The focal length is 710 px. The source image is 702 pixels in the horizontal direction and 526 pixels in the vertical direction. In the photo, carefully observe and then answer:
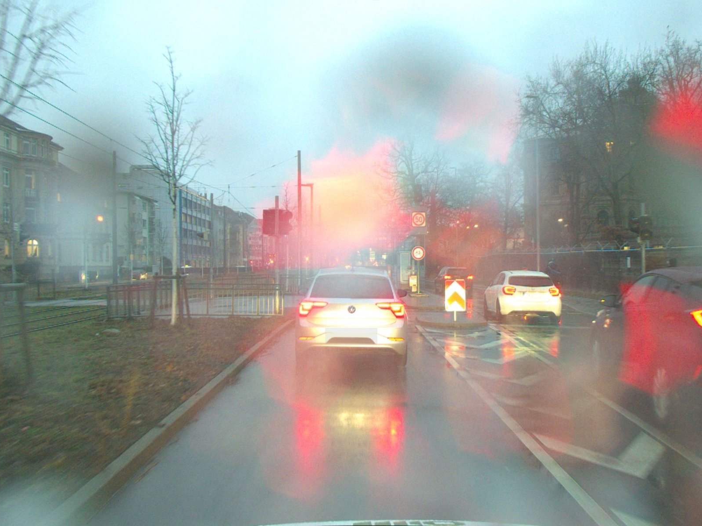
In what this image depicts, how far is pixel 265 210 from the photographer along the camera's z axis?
2189 cm

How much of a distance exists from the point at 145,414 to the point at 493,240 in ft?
42.3

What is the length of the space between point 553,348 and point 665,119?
113ft

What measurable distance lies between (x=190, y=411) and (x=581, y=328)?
1325cm

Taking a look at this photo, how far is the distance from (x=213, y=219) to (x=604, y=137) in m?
32.8

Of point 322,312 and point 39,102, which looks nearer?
point 39,102

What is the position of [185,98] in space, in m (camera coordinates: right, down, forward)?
(-3.92, -3.71, 16.87)

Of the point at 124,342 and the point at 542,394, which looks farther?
the point at 542,394

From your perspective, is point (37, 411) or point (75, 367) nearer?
point (37, 411)

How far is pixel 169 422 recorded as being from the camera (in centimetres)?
636

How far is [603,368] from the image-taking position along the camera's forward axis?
9.23 meters

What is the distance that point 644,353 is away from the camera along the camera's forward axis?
742cm

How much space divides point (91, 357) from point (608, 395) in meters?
7.88

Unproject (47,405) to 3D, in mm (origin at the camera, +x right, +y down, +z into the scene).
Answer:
(-3157, 1411, 7470)

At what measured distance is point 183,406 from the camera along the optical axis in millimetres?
7081

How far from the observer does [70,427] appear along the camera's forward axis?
632 centimetres

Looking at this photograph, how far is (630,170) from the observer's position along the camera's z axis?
148 ft

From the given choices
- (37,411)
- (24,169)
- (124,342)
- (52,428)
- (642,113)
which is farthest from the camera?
(24,169)

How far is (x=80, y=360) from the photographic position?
11.3 m

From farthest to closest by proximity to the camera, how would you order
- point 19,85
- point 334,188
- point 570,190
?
point 334,188 > point 570,190 > point 19,85

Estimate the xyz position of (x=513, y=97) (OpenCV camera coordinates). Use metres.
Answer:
(4.09, -3.95, 17.67)

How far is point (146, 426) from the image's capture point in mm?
6321

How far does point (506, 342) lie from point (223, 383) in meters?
11.0
